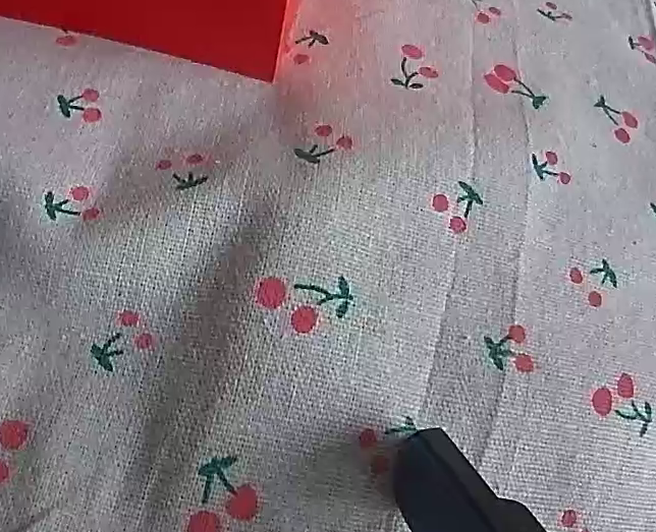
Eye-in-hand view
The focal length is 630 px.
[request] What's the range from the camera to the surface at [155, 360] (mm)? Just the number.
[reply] 118
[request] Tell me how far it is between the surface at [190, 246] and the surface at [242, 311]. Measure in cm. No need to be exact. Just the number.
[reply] 2
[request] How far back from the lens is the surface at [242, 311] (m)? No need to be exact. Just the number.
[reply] 0.12
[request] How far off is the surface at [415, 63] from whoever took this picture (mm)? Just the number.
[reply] 161
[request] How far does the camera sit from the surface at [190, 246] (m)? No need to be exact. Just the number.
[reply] 0.13
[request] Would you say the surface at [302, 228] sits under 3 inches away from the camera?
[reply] no
